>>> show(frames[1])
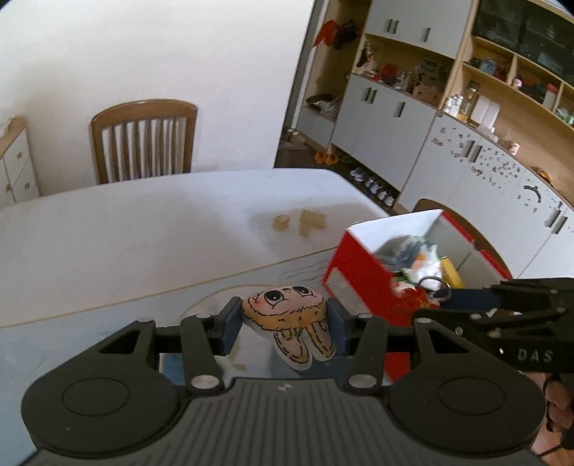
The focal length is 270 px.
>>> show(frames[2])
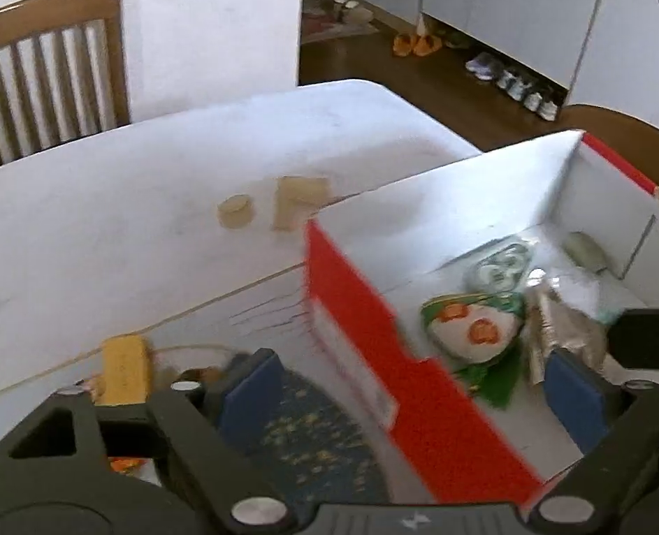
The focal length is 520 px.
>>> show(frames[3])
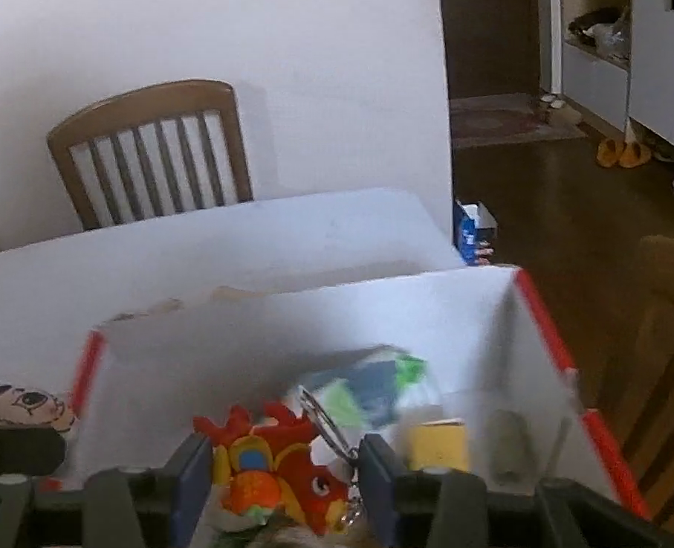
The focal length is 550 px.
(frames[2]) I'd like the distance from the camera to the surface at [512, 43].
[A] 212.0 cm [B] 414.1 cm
A
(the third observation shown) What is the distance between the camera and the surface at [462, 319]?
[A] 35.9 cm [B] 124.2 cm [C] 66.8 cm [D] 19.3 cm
A
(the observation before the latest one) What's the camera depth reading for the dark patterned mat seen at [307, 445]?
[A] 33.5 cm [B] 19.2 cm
A
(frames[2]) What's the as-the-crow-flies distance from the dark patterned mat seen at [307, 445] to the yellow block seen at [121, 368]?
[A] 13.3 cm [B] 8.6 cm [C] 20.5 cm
A
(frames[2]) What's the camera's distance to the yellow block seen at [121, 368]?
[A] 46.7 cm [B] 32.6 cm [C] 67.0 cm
B
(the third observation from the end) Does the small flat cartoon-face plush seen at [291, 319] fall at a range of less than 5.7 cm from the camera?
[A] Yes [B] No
B
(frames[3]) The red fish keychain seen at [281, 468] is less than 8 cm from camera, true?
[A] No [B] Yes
A
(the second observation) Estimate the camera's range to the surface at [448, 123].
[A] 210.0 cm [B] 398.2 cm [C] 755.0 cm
A
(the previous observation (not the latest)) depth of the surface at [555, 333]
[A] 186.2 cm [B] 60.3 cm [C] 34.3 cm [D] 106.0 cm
C
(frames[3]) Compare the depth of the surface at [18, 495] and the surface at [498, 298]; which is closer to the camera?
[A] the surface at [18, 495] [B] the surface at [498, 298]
A
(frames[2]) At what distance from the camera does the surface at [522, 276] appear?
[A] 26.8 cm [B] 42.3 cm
B
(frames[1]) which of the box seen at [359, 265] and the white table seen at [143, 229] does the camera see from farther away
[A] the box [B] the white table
B
